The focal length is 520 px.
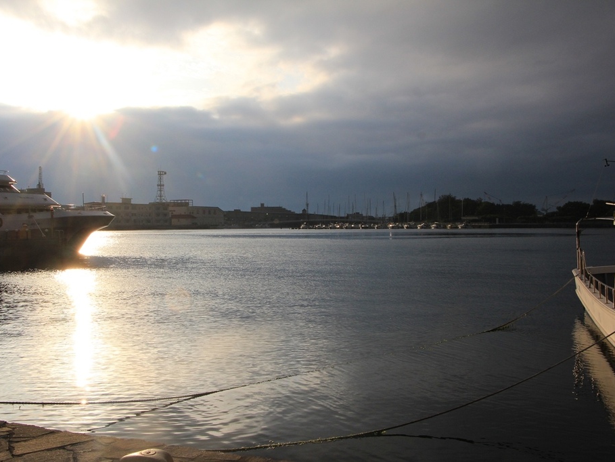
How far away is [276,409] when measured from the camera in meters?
10.4

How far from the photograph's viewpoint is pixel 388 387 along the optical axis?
39.4ft

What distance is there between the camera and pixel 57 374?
12765mm

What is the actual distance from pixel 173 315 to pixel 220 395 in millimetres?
11571

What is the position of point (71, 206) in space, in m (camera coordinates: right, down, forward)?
(-34.41, -3.49, 74.39)

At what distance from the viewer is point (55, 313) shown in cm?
2279

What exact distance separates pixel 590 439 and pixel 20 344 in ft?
51.2

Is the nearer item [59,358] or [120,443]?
[120,443]

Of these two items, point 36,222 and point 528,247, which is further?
point 528,247

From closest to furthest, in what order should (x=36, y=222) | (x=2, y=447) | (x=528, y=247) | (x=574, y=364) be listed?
1. (x=2, y=447)
2. (x=574, y=364)
3. (x=36, y=222)
4. (x=528, y=247)

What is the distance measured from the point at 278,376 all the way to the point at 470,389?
455 centimetres

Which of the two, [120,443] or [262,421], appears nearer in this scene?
[120,443]

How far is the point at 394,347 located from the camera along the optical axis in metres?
16.1

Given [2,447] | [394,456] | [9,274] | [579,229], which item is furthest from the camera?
[9,274]

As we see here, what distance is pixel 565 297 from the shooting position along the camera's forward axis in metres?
27.7

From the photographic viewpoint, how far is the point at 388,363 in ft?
46.5

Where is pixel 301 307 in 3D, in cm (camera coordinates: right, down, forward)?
(-29, 362, 2448)

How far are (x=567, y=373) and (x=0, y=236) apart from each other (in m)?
58.5

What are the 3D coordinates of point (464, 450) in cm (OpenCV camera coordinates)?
(264, 369, 872)

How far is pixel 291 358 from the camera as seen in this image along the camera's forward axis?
14.7 meters

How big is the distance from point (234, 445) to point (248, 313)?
1392 centimetres

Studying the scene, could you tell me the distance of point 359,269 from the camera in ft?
152

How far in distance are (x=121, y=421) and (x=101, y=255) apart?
66.0 meters
